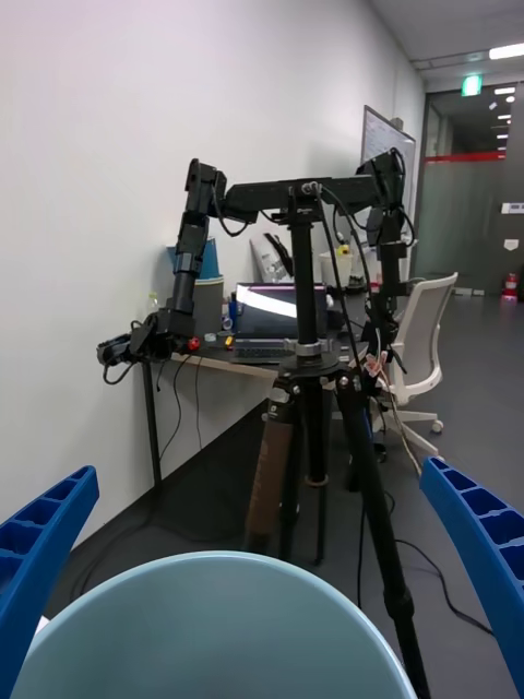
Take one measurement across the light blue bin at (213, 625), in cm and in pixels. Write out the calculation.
True size ≈ 14.4 cm
Opposite edges: (48, 625), (372, 625)
Size in pixels = 372 - 48 = 324 px
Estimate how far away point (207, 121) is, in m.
1.854
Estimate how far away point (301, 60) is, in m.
2.534
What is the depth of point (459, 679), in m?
1.171
